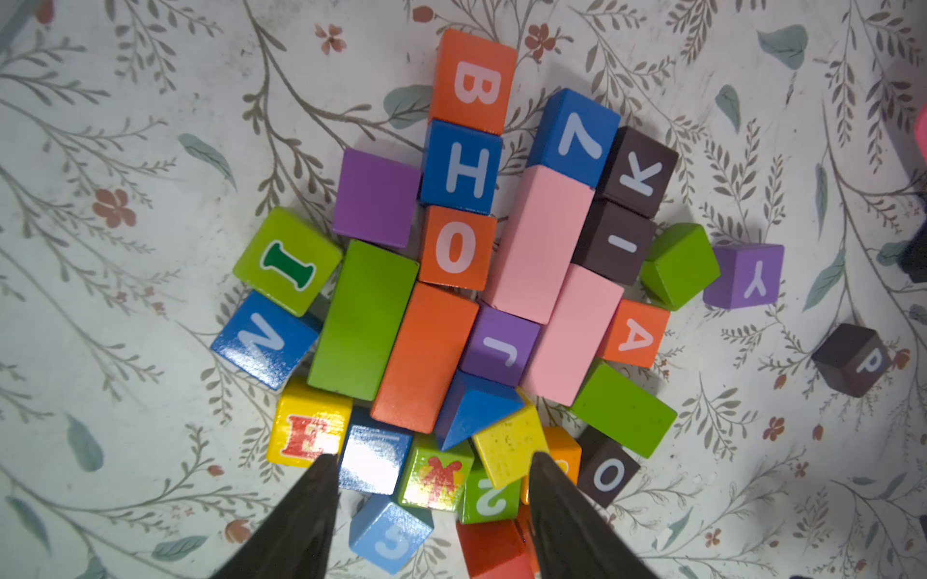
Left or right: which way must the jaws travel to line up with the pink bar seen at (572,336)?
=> right
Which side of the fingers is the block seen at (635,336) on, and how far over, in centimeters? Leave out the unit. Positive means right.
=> 9.6
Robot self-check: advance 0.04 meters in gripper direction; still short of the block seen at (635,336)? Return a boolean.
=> True
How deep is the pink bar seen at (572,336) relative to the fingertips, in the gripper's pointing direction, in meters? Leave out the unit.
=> 0.065
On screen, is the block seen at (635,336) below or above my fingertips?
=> Above
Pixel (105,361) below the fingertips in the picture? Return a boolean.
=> False
